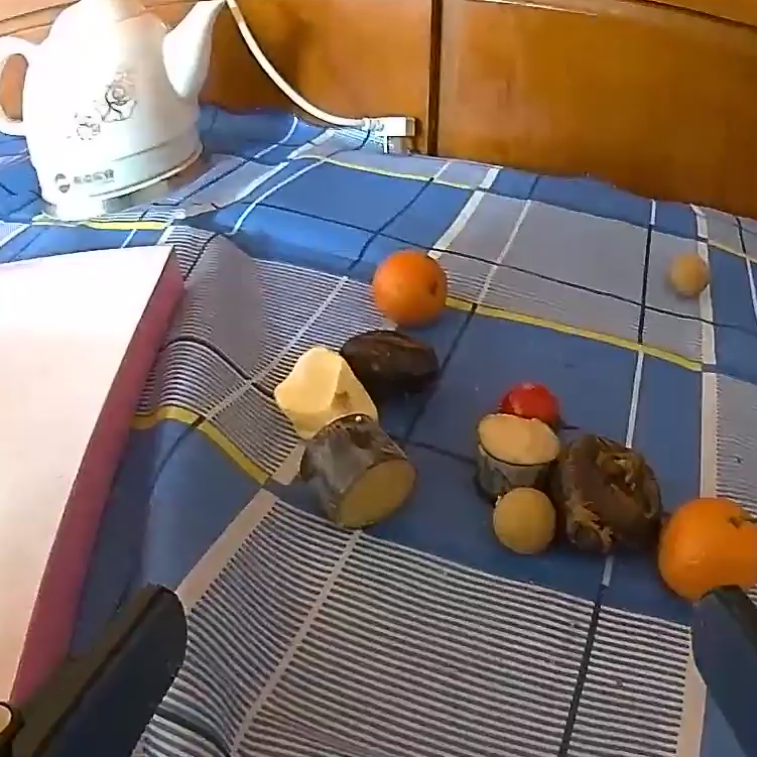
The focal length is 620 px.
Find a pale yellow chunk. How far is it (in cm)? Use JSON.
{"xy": [324, 392], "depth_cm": 24.4}
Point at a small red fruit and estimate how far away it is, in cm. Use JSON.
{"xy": [529, 402], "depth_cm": 25.3}
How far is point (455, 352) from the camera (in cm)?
30.7
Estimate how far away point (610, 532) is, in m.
0.213
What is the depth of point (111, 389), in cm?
22.7
